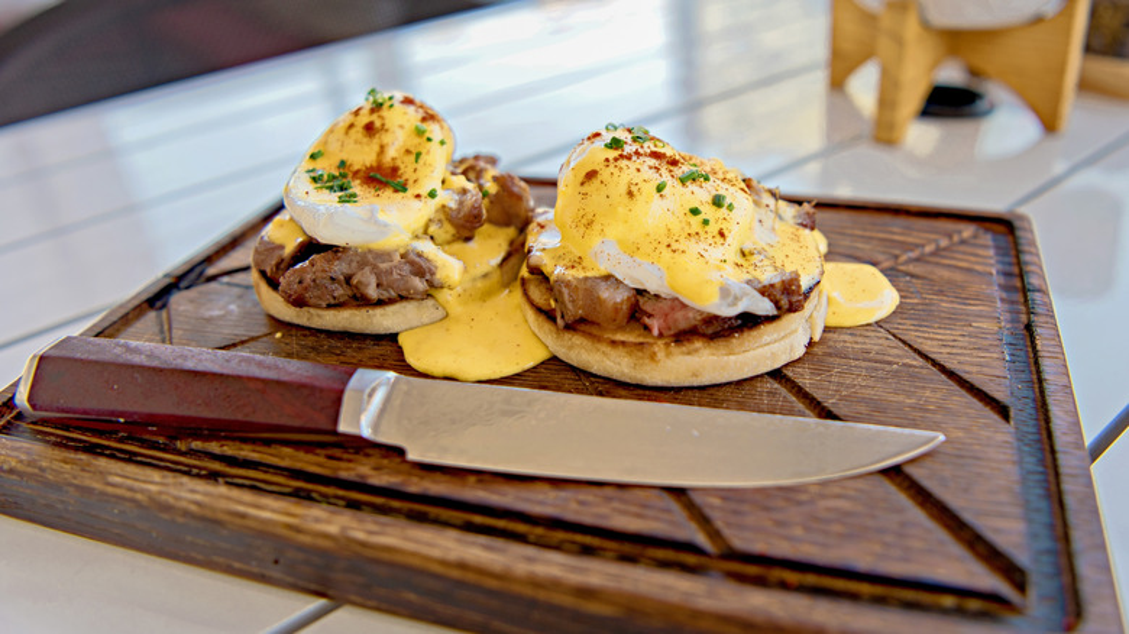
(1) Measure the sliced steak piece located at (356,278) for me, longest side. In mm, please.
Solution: 47 mm.
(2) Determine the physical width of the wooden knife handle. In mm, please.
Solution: 20 mm.
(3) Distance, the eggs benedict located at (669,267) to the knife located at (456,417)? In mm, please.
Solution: 71 mm.
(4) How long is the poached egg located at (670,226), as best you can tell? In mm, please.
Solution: 78 mm.
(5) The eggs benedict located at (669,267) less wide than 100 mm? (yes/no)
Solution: Yes.
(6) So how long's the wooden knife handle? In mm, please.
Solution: 85 mm.
